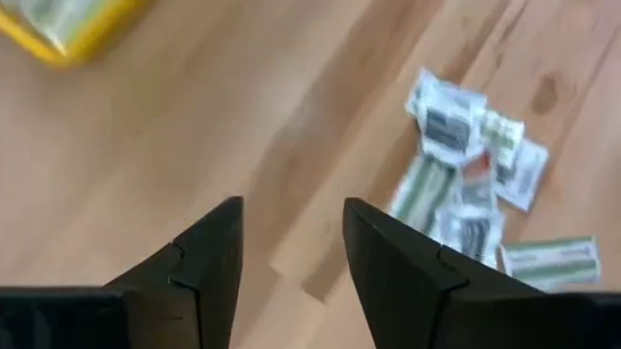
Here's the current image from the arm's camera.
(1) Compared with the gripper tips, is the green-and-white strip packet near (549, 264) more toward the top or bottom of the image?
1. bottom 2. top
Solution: 1.
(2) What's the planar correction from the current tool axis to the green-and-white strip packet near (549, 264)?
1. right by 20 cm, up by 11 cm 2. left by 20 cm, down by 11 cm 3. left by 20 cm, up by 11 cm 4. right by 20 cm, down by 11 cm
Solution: 4.
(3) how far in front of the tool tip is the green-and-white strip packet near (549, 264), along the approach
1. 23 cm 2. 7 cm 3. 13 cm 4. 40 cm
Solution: 3.
